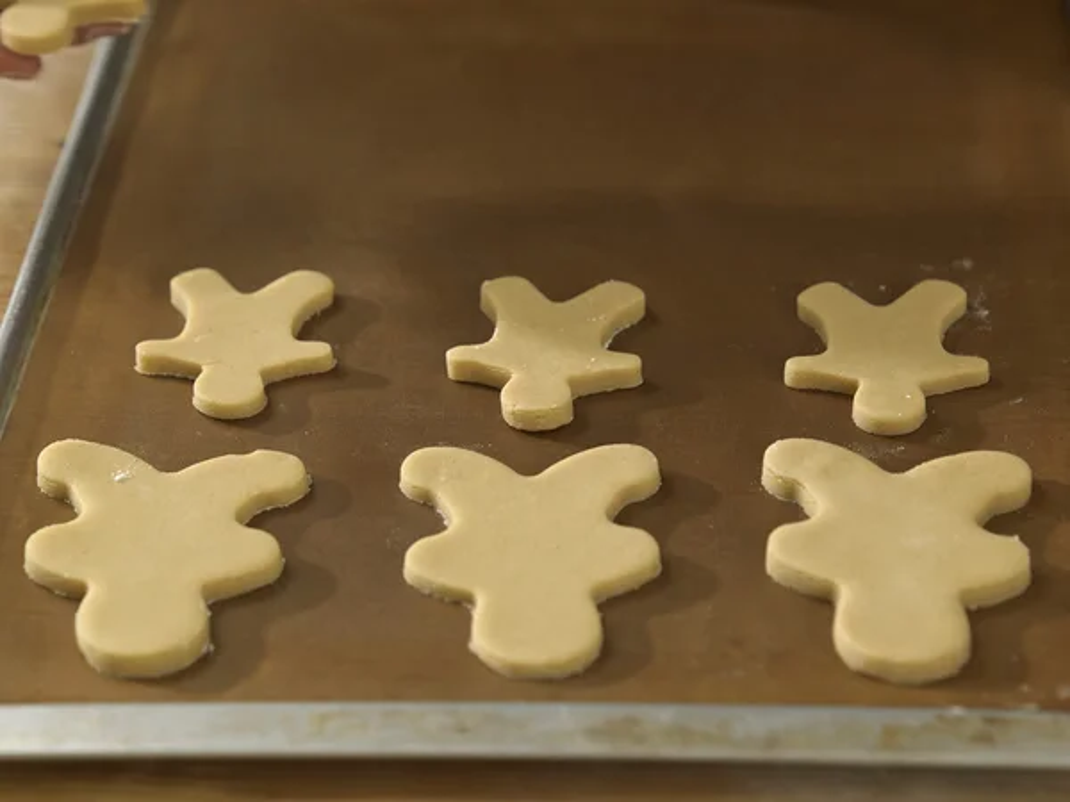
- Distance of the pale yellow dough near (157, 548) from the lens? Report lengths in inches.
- 25.3 in
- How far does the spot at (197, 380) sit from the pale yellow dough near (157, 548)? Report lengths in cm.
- 8.9 cm
